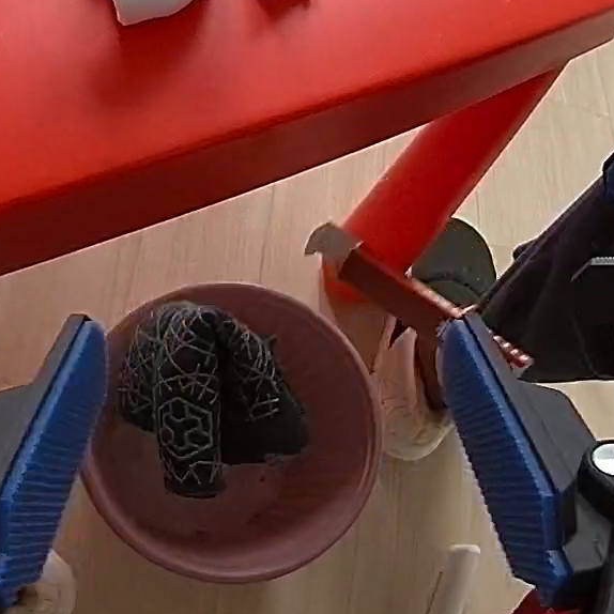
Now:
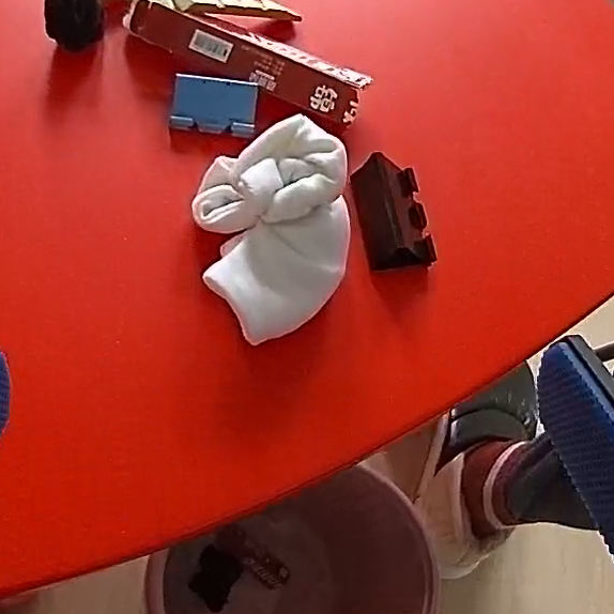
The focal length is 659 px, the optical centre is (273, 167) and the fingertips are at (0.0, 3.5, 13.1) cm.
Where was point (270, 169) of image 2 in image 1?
out of view
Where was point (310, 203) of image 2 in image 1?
out of view
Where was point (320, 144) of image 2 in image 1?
out of view
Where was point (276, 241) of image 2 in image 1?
out of view
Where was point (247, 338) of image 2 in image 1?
[120, 18]
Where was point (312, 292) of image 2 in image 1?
out of view
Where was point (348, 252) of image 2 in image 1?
out of view
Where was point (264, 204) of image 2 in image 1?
out of view
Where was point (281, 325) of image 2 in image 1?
[154, 6]
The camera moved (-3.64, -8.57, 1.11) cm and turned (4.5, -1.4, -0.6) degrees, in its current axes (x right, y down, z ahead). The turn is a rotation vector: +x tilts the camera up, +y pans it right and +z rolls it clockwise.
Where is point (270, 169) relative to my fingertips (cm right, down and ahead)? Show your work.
In image 1: out of view, so can't triangulate
Estimated depth: about 20.4 cm
Right of the camera = (x - centre x) * depth / focal length = (270 - 273) * 20.4 / 659 = -0.1 cm
Down from the camera = (y - centre y) * depth / focal length = (169 - 167) * 20.4 / 659 = 0.1 cm
Offset = (right, down, depth) - fingertips = (-0.1, 0.1, 20.4) - (0.0, 3.5, 13.1) = (-0.1, -3.4, 7.3) cm
Would closing now pinch that exact spot? no
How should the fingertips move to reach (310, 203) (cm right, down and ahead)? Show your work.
In image 1: out of view, so can't triangulate
Estimated depth: about 20.0 cm
Right of the camera = (x - centre x) * depth / focal length = (310 - 273) * 20.0 / 659 = 1.1 cm
Down from the camera = (y - centre y) * depth / focal length = (203 - 167) * 20.0 / 659 = 1.1 cm
Offset = (right, down, depth) - fingertips = (1.1, 1.1, 20.0) - (0.0, 3.5, 13.1) = (1.1, -2.4, 6.9) cm
Would closing now pinch that exact spot? no
